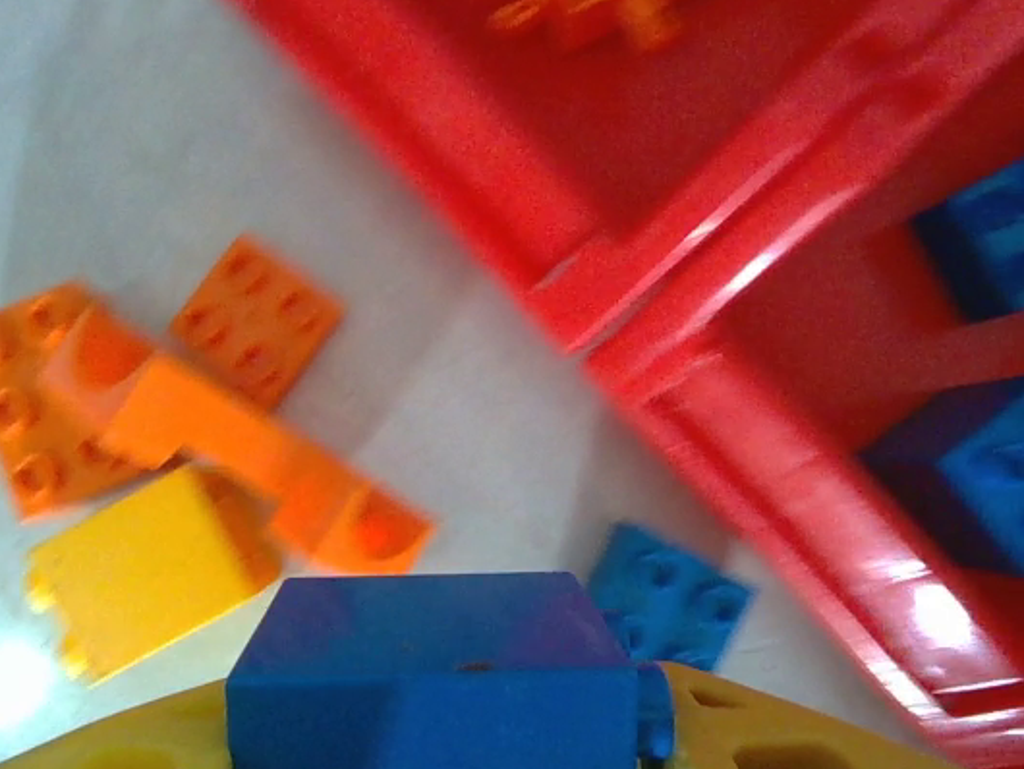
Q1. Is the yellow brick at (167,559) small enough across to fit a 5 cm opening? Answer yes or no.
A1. Yes

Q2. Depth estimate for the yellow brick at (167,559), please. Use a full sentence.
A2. The yellow brick at (167,559) has a depth from the camera of 16 cm.

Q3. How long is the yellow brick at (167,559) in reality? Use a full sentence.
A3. Along its longest axis, the yellow brick at (167,559) measures 4 cm.

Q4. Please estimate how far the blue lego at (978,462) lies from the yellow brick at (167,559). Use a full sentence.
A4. The blue lego at (978,462) and the yellow brick at (167,559) sit about 17 cm from each other.

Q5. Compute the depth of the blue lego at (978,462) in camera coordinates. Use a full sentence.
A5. In this image, the depth of the blue lego at (978,462) is roughly 15 cm.

